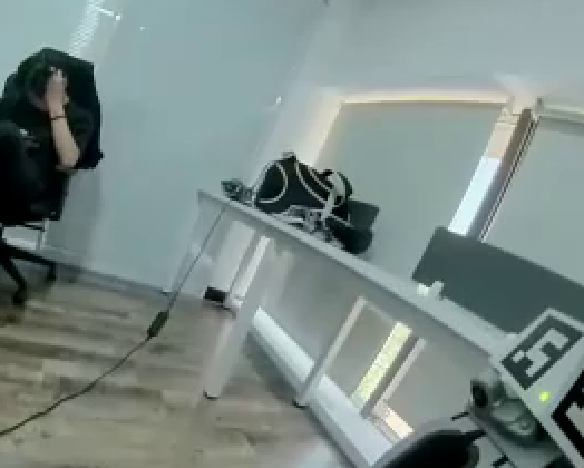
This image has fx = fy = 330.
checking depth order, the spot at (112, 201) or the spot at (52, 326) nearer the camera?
The spot at (52, 326) is closer.

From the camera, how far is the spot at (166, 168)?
About 6.9 ft from the camera.

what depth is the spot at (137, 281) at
Roughly 7.0 ft.

